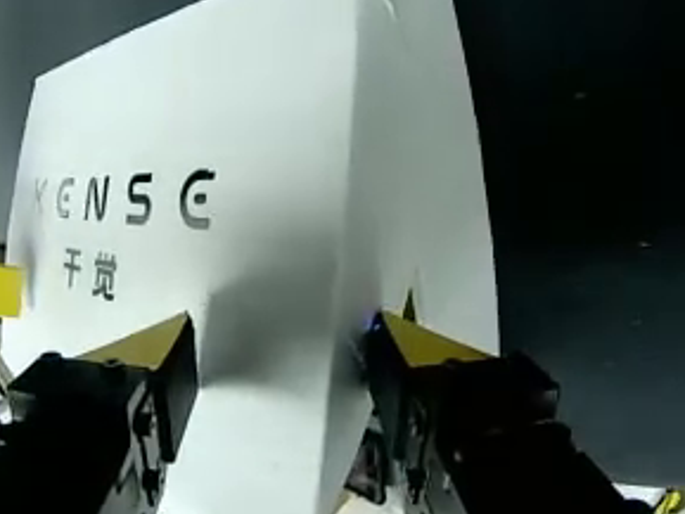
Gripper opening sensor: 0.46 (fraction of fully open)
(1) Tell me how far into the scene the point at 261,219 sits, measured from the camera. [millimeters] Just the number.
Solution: 120
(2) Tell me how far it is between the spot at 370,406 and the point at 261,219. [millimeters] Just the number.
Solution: 56
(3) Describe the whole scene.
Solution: A white object with flat sides and a vertical edge fills much of the view, with dark lettering printed on its left face. The black and yellow fingers of a gripper reach up from the bottom, in front of it. The area to the right is mostly dark.
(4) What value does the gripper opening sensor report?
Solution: The gripper opening sensor reports 0.46 of fully open.
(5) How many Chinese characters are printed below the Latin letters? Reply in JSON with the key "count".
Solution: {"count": 2}
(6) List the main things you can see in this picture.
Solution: I can see a white box or bag with dark lettering, two black gripper fingers with yellow parts, and a dark background.
